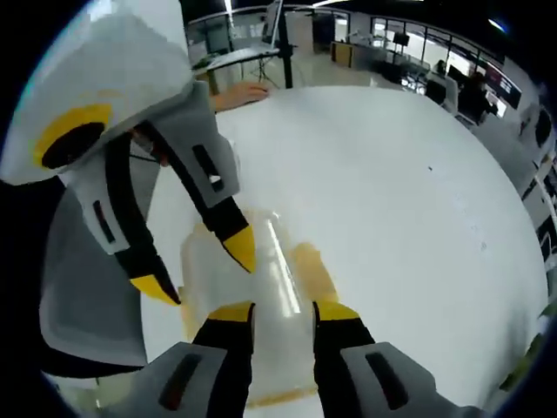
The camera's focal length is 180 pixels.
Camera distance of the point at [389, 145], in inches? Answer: about 13.5 in
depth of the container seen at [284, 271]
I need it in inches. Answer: about 8.7 in
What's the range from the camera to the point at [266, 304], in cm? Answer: about 20.0 cm
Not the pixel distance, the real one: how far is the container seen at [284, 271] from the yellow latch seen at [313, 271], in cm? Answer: about 3.6 cm
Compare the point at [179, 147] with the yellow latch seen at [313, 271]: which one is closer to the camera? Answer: the point at [179, 147]
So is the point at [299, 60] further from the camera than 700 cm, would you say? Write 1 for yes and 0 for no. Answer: 0
